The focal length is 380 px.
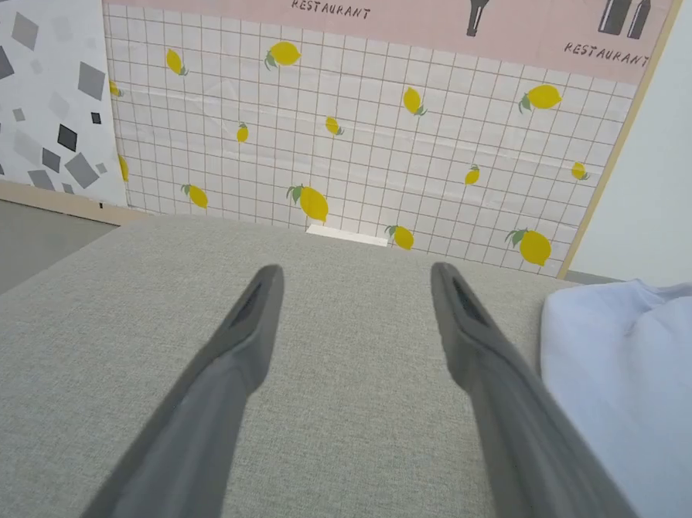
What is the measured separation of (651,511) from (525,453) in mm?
259

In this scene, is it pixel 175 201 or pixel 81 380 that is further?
pixel 175 201

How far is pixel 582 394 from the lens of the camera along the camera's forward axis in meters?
0.286

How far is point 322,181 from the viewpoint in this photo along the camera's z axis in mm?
997

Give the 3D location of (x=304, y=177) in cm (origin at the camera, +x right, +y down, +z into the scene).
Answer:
(-11.2, -22.0, 100.1)

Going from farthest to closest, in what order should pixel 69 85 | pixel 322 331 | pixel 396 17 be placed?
pixel 69 85
pixel 396 17
pixel 322 331

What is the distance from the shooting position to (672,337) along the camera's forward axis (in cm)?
33.4

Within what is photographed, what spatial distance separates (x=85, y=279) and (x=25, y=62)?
1028 mm

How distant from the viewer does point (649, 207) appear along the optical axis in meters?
1.041

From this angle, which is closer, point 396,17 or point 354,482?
point 354,482

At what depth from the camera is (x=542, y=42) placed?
2.543 ft

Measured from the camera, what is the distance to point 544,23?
75.9 centimetres

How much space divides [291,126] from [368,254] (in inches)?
23.31

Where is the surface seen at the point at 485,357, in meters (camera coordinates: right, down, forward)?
(0.028, 0.020, 0.075)

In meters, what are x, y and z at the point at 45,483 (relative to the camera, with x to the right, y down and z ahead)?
(-0.167, 0.125, 0.201)

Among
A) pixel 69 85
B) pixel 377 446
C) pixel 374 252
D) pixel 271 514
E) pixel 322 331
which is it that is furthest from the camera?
pixel 69 85

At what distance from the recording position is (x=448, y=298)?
91 mm

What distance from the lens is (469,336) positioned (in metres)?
0.080

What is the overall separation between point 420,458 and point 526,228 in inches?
33.71

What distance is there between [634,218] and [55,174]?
173.8 centimetres

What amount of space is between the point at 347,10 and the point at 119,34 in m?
0.579

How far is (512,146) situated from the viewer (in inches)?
34.53

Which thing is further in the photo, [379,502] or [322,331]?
[322,331]
